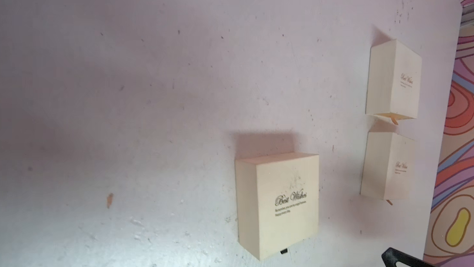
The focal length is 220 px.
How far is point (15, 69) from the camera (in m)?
0.118
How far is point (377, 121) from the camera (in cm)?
34.5
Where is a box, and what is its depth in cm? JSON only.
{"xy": [278, 192], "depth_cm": 19.3}
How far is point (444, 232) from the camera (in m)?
0.552
